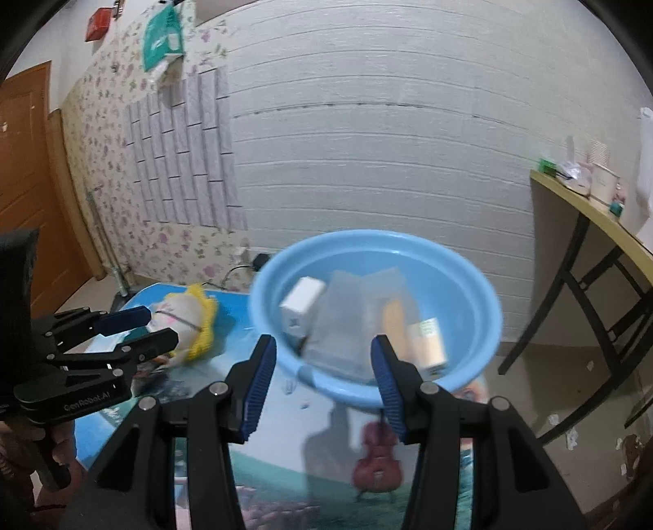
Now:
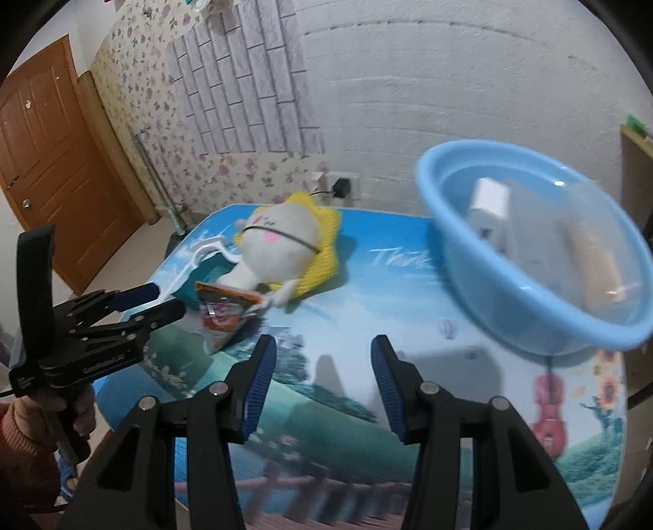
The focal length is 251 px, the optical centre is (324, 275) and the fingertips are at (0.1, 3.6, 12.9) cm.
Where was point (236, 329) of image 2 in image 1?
[148, 380]
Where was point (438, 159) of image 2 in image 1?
[285, 261]
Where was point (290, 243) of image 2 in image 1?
[182, 325]
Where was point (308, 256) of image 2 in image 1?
[194, 334]
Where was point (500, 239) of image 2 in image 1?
[307, 325]
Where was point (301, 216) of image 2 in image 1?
[190, 305]
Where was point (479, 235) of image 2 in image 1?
[291, 323]
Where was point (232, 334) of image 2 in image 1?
[146, 383]
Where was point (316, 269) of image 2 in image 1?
[199, 343]
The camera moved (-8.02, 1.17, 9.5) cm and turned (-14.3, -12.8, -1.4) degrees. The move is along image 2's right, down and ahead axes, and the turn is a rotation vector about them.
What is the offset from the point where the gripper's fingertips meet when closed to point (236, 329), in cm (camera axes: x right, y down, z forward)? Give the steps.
In image 1: (148, 380)
Lens distortion: too large to triangulate
Depth by eye ≈ 18.6 cm
Right of the camera ≈ -7.0 cm
Down from the camera ≈ 4.3 cm
Offset = (right, down, depth) − fingertips = (-7.0, 4.3, 18.6) − (0.1, 3.6, 12.9) = (-7.1, 0.7, 5.7) cm
Would closing now pinch that exact spot? no
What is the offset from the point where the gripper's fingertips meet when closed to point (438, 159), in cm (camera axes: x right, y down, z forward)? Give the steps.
In image 1: (285, 261)
Lens distortion: too large to triangulate
Depth by eye ≈ 18.8 cm
Right of the camera ≈ 10.1 cm
Down from the camera ≈ -10.3 cm
Offset = (right, down, depth) − fingertips = (10.1, -10.3, 18.8) − (0.1, 3.6, 12.9) = (10.0, -13.9, 5.9) cm
Would closing now pinch that exact spot? no
